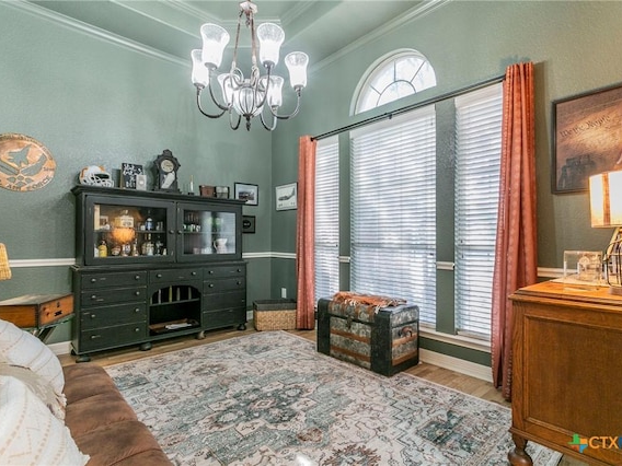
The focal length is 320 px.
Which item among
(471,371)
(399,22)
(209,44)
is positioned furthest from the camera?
(399,22)

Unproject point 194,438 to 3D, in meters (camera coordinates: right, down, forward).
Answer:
(-0.69, 1.21, 1.92)

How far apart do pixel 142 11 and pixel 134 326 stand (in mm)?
3237

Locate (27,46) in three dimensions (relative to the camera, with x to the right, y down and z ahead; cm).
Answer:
(-279, -184, 321)

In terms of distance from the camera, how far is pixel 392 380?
265 cm

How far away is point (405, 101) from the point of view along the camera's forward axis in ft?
10.8

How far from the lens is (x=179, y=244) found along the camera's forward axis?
3.72 meters

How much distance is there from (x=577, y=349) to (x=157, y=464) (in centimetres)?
179

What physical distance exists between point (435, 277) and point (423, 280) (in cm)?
13

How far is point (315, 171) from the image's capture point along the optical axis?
4.26 meters

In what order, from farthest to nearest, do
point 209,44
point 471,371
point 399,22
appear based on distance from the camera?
1. point 399,22
2. point 471,371
3. point 209,44

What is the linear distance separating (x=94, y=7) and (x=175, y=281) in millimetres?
2889

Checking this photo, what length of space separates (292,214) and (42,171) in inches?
112

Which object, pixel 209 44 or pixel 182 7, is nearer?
pixel 209 44

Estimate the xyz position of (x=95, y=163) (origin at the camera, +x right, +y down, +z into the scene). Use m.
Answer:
(-2.36, -0.76, 3.56)

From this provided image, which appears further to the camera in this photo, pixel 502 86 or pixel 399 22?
pixel 399 22

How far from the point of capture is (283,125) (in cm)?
486

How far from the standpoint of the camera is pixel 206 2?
344 centimetres

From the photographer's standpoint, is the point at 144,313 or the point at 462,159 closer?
the point at 462,159

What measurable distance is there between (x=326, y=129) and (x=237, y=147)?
1381mm

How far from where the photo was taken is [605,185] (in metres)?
1.53

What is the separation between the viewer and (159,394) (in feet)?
8.01

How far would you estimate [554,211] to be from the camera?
235 centimetres
